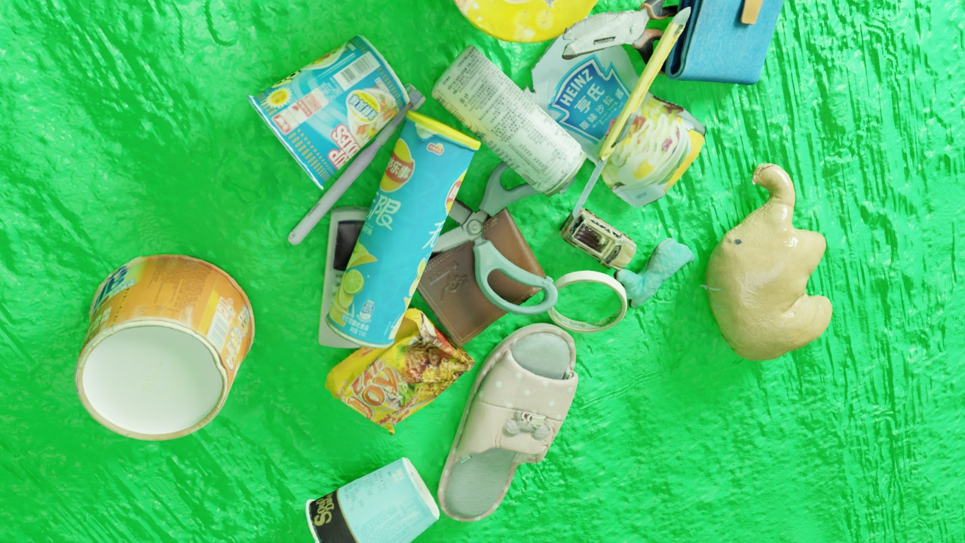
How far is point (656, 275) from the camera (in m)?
0.740
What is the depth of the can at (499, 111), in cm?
62.8
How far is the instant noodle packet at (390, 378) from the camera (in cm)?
72.7
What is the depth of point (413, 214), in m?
0.599
